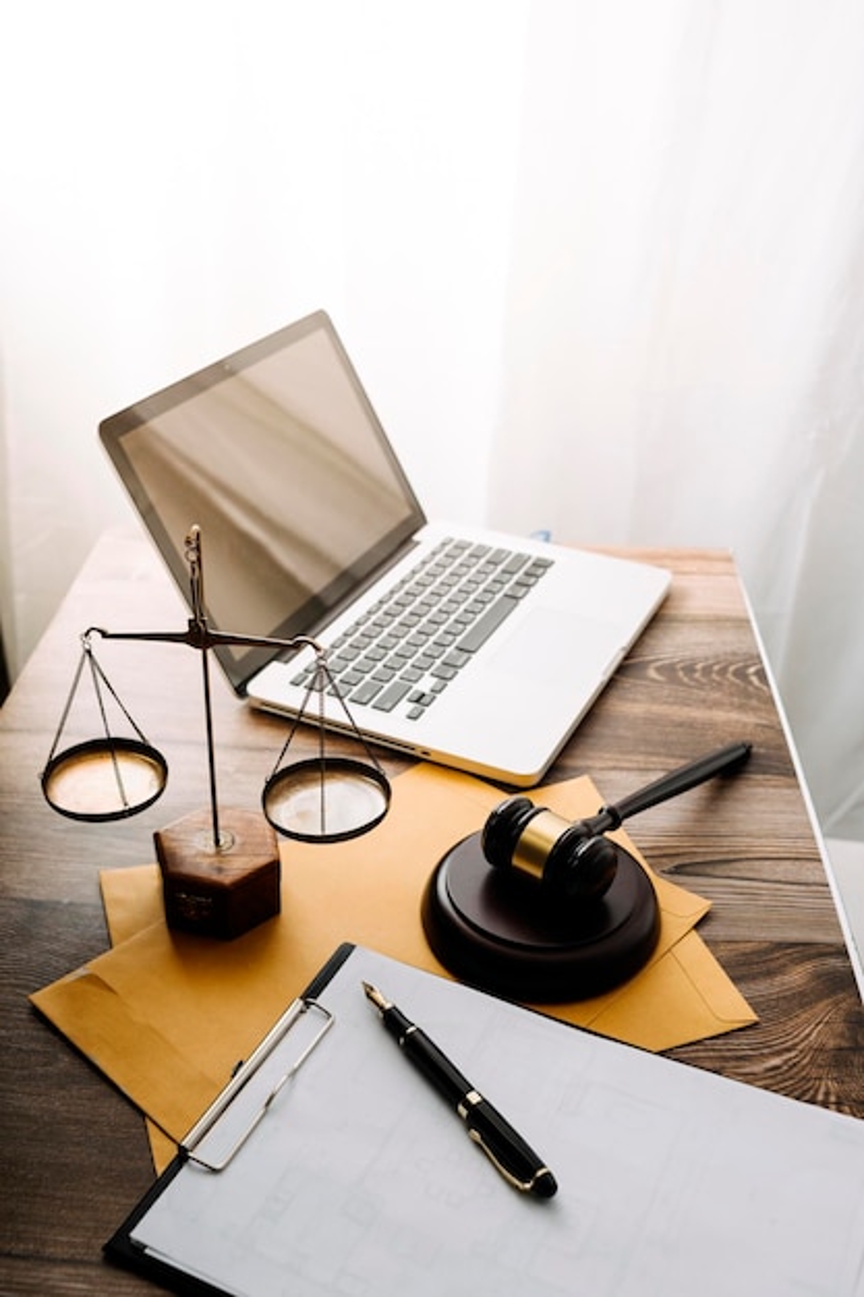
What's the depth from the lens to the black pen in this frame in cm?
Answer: about 95.7 centimeters
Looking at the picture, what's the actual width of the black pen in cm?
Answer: about 1.4 centimeters
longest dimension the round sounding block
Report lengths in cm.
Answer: about 12.2 centimeters
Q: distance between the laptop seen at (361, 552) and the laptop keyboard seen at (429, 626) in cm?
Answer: about 9.5 centimeters
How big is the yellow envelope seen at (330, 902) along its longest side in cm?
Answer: about 34.8 centimeters
